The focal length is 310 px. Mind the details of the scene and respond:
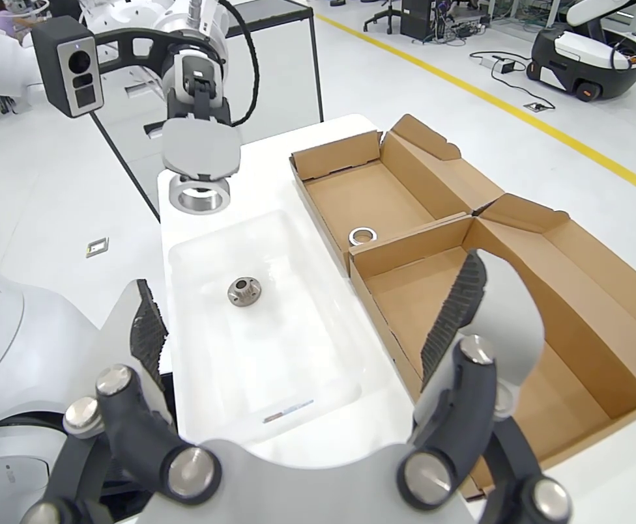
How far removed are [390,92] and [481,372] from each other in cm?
279.7

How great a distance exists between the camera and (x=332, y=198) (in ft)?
2.179

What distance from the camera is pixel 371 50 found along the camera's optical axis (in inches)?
121.70

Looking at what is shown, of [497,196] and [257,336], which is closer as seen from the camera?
[257,336]

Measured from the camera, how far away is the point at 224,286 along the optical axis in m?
0.542

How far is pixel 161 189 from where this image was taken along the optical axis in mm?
750

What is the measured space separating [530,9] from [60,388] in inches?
201.06

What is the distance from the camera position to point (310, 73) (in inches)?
41.75

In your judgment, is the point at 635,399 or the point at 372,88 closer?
the point at 635,399

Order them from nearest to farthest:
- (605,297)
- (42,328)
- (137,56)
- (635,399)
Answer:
(137,56)
(635,399)
(42,328)
(605,297)

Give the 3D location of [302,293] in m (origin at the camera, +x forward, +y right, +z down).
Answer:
(0.514, -0.030, 0.052)

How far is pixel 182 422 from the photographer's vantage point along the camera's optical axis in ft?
1.313

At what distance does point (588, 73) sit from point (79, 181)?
3605mm

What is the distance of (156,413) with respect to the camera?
0.244 feet

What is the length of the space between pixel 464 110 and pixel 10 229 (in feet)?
10.268

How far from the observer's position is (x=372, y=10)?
3.958m

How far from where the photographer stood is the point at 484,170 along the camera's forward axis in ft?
5.723

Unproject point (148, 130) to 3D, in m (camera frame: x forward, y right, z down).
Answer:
(1.004, -0.560, -0.429)

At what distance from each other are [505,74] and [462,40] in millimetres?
897

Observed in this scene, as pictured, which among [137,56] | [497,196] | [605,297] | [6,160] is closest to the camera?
[137,56]

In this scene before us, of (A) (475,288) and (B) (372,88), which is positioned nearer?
(A) (475,288)

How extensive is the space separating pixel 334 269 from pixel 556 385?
1.141 ft

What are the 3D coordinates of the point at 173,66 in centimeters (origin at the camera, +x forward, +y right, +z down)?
(26.3, -12.6, -16.9)
